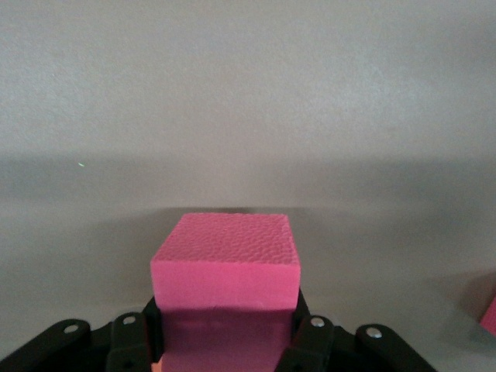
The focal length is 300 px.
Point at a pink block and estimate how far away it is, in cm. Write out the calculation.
Position in the image: (226, 269)
Opposite edges: (154, 292), (297, 292)
Apparent size = 297 - 154 = 143 px
True size: about 5.7 cm
Depth = focal length * true size / apparent size = 300 * 5.7 / 143 = 12.0 cm
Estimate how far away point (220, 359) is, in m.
0.127
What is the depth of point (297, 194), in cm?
22.2
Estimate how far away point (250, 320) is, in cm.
12.2
